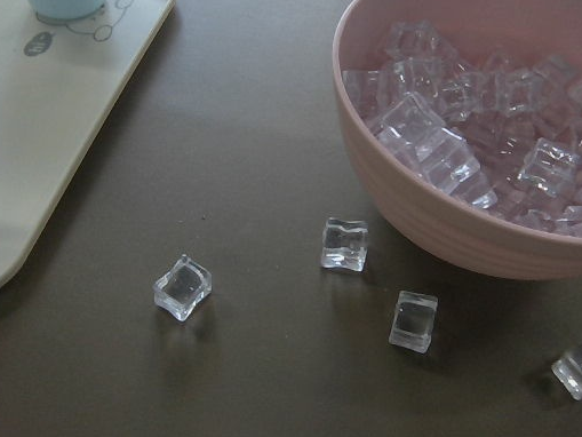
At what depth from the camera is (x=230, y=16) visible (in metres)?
0.449

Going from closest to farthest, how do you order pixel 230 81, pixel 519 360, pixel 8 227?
1. pixel 519 360
2. pixel 8 227
3. pixel 230 81

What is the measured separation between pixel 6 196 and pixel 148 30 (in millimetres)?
178

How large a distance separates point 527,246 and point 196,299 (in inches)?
6.43

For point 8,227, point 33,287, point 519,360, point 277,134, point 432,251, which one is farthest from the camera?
point 277,134

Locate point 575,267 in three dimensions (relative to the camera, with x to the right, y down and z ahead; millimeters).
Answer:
(111, 19, 204)

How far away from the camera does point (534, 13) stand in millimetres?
305

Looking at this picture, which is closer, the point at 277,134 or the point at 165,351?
the point at 165,351

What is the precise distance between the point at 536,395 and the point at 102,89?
0.332 m

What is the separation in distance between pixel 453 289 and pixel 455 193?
62 mm

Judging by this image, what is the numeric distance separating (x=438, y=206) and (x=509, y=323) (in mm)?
112

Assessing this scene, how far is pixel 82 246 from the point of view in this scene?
0.987 ft

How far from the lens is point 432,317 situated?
0.271 metres

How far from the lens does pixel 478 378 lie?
0.257m

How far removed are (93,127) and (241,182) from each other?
10.4cm

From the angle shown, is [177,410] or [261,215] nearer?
[177,410]

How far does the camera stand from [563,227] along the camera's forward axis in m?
0.259

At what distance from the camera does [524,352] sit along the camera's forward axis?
26.5 centimetres

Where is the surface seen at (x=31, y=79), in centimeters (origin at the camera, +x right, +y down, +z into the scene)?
(-18.4, -9.9, 38.3)

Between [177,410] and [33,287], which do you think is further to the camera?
[33,287]

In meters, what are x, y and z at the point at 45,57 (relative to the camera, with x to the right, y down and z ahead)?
(-0.181, -0.119, 0.397)

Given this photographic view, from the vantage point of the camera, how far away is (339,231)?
30.7 centimetres

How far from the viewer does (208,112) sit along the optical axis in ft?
1.220
